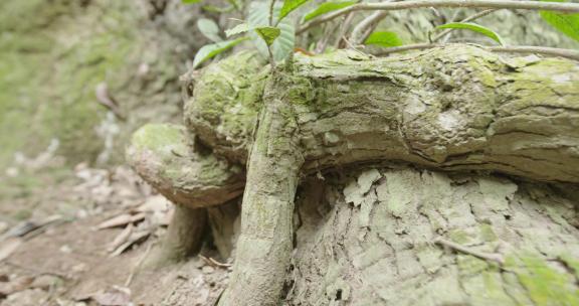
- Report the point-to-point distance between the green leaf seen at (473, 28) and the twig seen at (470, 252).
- 31.6 centimetres
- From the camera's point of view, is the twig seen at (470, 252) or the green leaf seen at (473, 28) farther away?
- the green leaf
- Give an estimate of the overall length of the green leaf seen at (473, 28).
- 9.1 centimetres
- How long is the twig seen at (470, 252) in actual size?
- 8.4 centimetres
